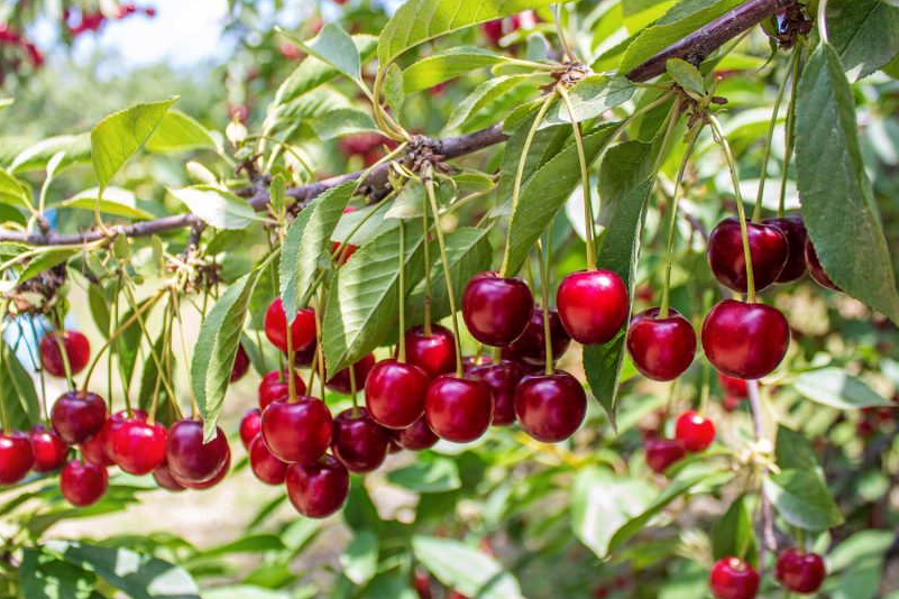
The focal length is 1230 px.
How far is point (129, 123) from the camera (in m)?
0.38
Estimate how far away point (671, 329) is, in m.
0.33
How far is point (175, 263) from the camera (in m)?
0.41
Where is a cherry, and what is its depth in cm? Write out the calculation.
Position in the image: (745, 339)
Opposite edges: (700, 331), (787, 346)
Size in the image = sqrt((787 - 700)^2 + (346 - 331)^2) = 88 px
Physical size ≈ 2.3 cm
Distance from the camera = focal length * physical size / size in the image = 1230 * 2.3 / 88 = 32.1 cm
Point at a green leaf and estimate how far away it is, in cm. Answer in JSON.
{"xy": [840, 189], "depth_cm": 27.8}
